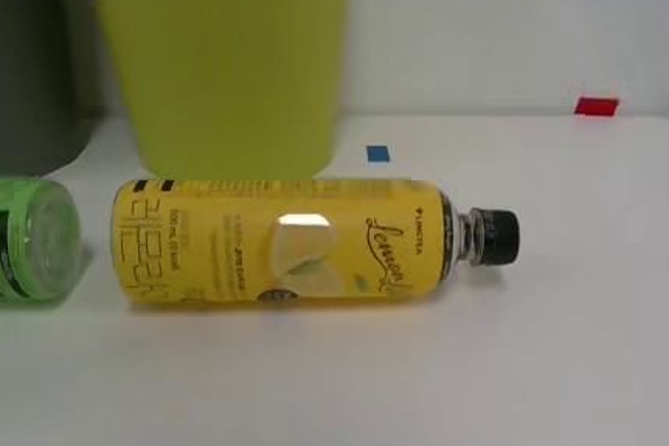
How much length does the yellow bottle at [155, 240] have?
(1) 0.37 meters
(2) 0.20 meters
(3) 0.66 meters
(2) 0.20 meters
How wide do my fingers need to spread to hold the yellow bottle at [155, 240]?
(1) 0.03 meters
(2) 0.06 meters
(2) 0.06 meters
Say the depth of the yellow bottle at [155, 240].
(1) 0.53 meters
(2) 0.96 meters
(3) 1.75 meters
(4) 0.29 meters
(4) 0.29 meters
